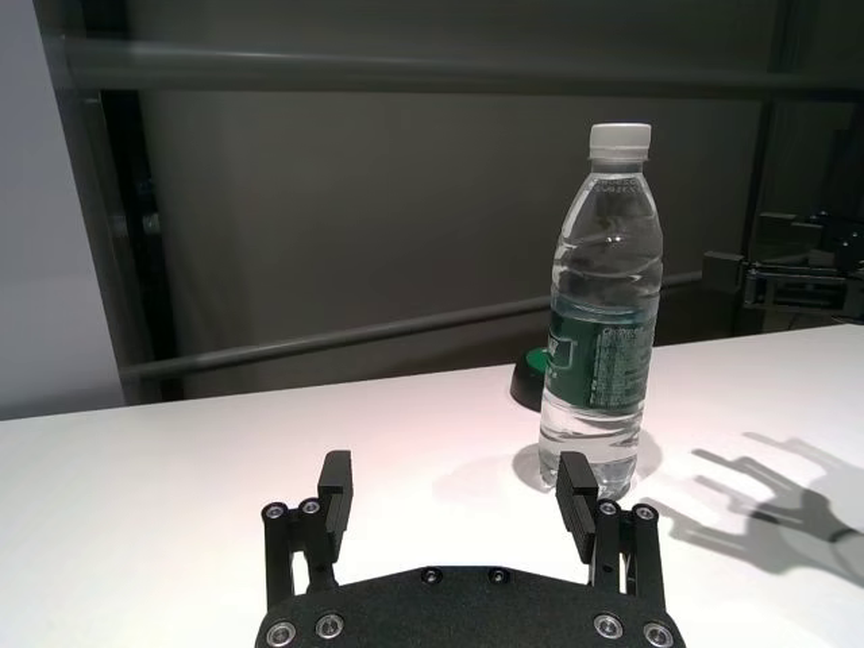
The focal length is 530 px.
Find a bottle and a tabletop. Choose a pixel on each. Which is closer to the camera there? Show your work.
Bottle: at (602, 317), depth: about 28.2 cm
Tabletop: at (161, 498), depth: about 33.5 cm
Comparison: 28.2 < 33.5
Answer: bottle
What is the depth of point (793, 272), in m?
0.237
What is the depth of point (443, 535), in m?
0.300
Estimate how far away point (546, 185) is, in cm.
101.3
